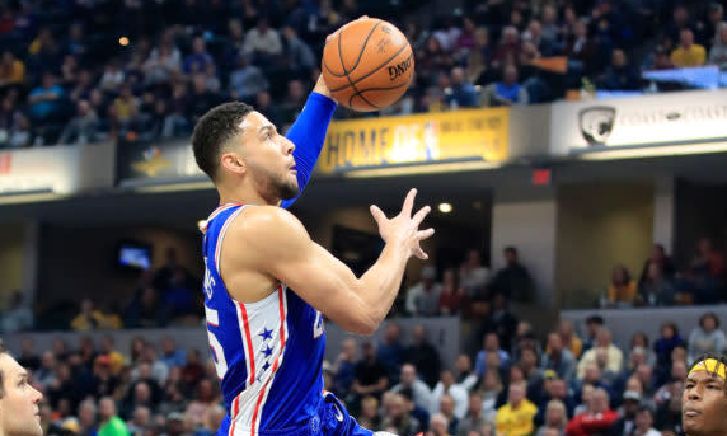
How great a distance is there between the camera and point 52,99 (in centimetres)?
2221

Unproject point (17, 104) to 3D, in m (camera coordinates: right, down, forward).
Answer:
(-5.65, -1.85, 23.06)

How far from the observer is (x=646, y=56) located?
1754cm

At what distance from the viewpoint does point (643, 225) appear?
20772 mm

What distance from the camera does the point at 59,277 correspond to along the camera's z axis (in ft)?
82.5

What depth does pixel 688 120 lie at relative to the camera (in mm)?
16817

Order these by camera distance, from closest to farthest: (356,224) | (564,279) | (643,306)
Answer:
(643,306)
(564,279)
(356,224)

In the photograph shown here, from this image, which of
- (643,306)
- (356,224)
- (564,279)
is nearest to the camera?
(643,306)

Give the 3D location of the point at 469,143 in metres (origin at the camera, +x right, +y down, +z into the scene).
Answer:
(1.36, -0.96, 18.29)

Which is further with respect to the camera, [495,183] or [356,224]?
[356,224]

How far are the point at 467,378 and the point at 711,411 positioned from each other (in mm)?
9690

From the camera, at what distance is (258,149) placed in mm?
5344

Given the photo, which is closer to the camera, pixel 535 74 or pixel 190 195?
pixel 535 74

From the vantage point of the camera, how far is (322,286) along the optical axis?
195 inches

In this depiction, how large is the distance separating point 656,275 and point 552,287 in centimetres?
274

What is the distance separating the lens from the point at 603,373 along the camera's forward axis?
14.5 m

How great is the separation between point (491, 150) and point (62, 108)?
745cm

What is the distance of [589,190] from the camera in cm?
2041

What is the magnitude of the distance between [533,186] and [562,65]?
2661 millimetres

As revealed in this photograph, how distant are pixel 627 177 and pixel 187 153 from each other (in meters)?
6.07

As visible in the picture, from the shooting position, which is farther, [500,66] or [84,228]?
[84,228]

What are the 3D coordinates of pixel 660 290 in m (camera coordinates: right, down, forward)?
(3.46, 0.85, 16.73)

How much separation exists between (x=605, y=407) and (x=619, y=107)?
17.1 feet
